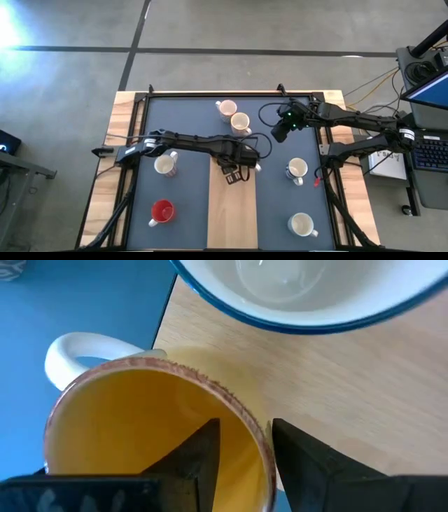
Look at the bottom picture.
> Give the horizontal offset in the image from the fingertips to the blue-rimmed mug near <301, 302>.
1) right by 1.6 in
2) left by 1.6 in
1) right by 1.6 in
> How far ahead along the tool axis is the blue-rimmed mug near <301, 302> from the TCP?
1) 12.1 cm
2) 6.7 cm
2) 6.7 cm
